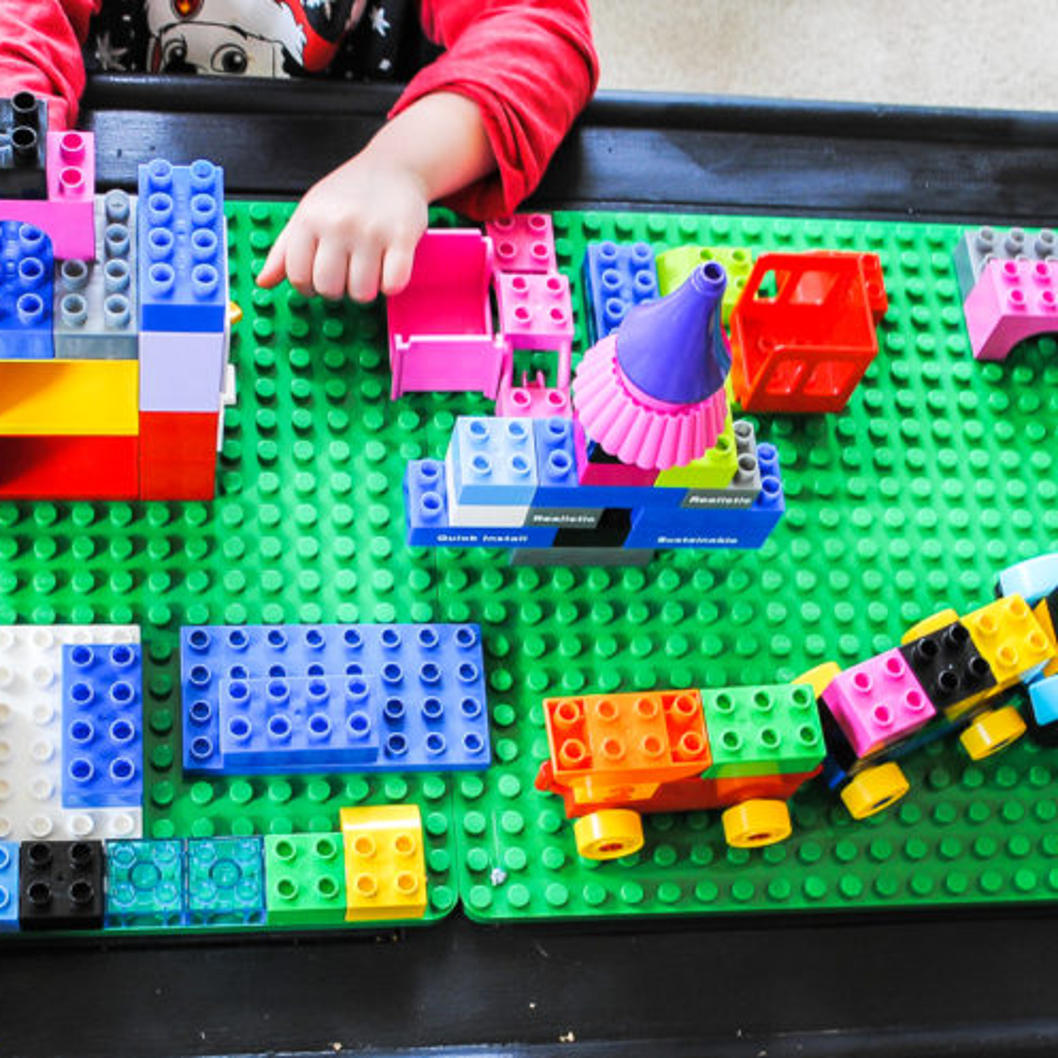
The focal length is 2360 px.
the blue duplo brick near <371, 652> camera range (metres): 0.94
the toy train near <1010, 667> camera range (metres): 0.92
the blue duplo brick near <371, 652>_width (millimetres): 57
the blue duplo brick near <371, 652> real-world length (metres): 0.12
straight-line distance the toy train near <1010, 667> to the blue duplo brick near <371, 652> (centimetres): 25
